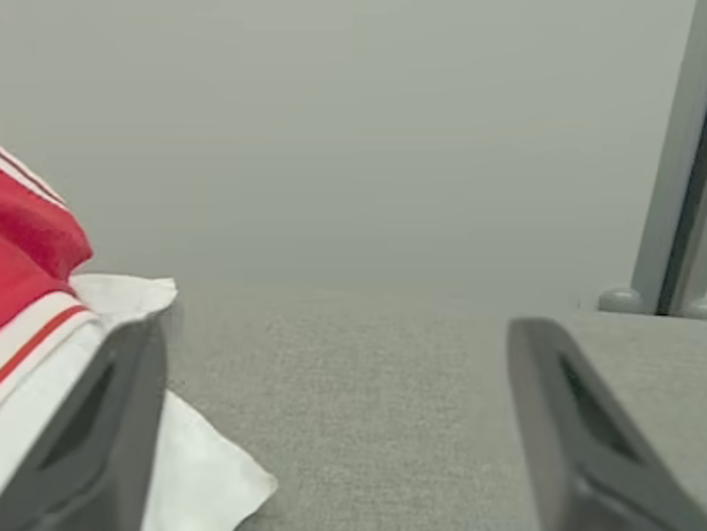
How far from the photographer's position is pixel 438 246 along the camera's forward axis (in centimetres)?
80.2

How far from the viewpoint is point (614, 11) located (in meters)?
0.71

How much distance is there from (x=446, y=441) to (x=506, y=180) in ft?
1.53

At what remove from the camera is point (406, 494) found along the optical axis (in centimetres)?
30.6

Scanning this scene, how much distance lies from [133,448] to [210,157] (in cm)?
70.4

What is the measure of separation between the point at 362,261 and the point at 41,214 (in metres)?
0.49

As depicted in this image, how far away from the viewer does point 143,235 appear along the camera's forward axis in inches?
32.00

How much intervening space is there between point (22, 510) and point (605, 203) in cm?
74.7

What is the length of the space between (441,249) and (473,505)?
0.51 metres

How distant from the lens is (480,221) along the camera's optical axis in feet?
2.59

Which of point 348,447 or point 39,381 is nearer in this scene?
point 39,381

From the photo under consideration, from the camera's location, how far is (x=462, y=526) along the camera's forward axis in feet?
0.96

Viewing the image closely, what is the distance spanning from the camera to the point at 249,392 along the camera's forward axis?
0.36 meters

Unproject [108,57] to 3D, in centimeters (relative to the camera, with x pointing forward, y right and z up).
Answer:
(74.7, -21.0, 17.8)

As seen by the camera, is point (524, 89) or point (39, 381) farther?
point (524, 89)

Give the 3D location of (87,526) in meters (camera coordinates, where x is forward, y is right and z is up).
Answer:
(0.082, -0.025, -0.025)

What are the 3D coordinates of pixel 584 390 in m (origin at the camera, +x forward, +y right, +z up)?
(0.091, 0.025, -0.014)

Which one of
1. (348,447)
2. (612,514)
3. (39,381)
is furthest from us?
(348,447)

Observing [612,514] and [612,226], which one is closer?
[612,514]

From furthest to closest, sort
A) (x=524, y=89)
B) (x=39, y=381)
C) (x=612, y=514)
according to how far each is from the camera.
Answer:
1. (x=524, y=89)
2. (x=39, y=381)
3. (x=612, y=514)

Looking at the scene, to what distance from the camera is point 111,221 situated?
2.642 feet

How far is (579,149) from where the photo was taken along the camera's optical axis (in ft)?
2.48

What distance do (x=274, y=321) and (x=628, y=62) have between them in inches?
17.56
